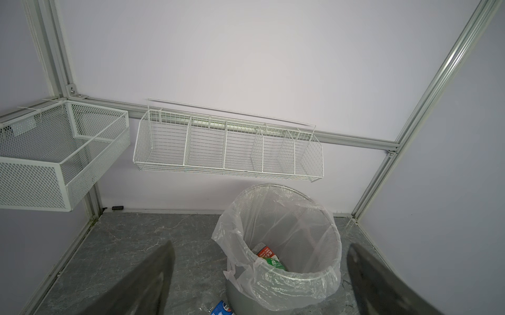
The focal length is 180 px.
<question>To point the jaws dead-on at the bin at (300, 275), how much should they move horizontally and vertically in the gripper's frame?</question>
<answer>0.083 metres to the right, 0.236 metres down.</answer>
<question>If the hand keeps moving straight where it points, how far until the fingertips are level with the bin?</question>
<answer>~0.131 metres.</answer>
